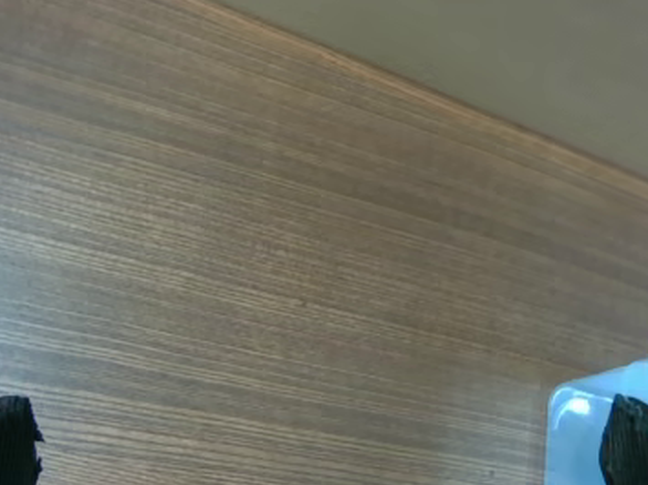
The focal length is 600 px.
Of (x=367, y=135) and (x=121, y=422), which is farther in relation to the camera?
(x=367, y=135)

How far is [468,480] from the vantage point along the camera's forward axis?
33.6cm

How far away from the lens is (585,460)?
0.331m

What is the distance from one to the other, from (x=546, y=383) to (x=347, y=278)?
0.472 ft

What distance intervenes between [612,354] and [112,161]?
341mm

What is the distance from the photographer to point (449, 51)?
0.377 meters

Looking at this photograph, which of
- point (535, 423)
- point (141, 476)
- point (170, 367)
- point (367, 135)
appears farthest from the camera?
point (367, 135)

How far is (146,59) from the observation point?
35.8 centimetres

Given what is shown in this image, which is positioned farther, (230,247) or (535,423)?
(535,423)

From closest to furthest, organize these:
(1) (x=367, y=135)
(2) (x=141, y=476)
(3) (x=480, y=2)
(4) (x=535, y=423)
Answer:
(2) (x=141, y=476), (3) (x=480, y=2), (4) (x=535, y=423), (1) (x=367, y=135)

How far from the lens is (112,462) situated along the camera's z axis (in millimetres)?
282

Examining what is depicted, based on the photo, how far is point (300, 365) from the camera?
327 millimetres

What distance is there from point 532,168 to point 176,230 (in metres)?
0.259

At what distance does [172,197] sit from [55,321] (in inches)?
3.53

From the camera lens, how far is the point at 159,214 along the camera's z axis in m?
0.329

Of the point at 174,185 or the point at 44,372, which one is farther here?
the point at 174,185

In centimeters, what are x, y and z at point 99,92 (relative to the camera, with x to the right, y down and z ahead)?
(-13.1, -8.8, 34.1)

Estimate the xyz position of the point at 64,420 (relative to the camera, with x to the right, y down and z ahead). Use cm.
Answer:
(-12.2, 8.4, 28.1)

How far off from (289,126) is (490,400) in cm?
20.8

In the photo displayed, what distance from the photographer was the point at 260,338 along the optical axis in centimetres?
32.5

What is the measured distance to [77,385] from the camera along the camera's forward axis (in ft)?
0.945

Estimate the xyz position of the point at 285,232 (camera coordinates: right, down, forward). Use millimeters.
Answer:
(-23, -6, 350)

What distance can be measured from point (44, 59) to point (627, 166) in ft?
1.357
